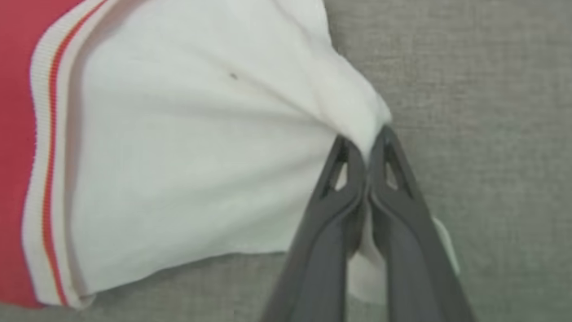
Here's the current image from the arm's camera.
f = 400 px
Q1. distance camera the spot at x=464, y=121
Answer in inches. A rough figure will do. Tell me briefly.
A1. The distance from the camera to the spot at x=464, y=121 is 5 in.

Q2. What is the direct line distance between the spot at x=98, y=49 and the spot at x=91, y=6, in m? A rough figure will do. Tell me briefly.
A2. The spot at x=98, y=49 and the spot at x=91, y=6 sit about 0.02 m from each other.

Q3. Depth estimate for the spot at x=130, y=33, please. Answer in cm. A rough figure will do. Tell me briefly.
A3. The spot at x=130, y=33 lies at roughly 15 cm from the camera.

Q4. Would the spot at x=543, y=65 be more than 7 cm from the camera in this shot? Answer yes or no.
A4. Yes

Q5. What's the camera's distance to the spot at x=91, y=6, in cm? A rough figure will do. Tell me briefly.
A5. The spot at x=91, y=6 sits 15 cm from the camera.

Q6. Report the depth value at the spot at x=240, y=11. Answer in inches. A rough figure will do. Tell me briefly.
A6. Looking through the camera, the spot at x=240, y=11 is about 5 in away.

